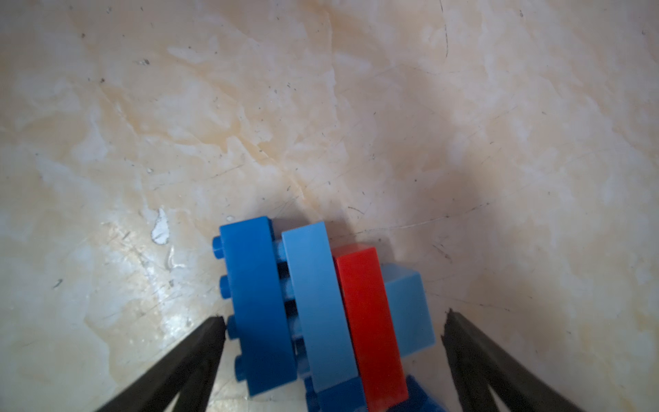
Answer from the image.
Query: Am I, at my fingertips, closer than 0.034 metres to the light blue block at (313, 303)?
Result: yes
